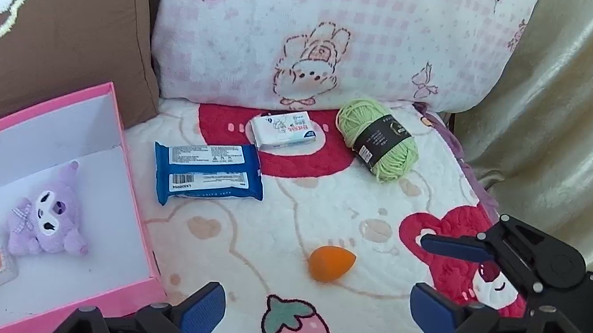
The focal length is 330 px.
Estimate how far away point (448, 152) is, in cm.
52.5
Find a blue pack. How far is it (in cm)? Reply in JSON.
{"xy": [202, 171], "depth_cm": 35.9}
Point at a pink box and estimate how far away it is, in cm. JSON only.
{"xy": [69, 135], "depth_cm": 28.6}
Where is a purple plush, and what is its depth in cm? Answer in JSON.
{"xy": [47, 223], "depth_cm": 25.7}
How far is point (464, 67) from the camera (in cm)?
50.2
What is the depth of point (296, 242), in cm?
37.9
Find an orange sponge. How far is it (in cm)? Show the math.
Pixel: (328, 263)
Edge pixels: (308, 263), (353, 263)
Size in pixels = 353 - 308 = 45 px
Real size ≈ 5.1 cm
Distance = focal length * real size / size in pixels = 330 * 5.1 / 45 = 37.4 cm
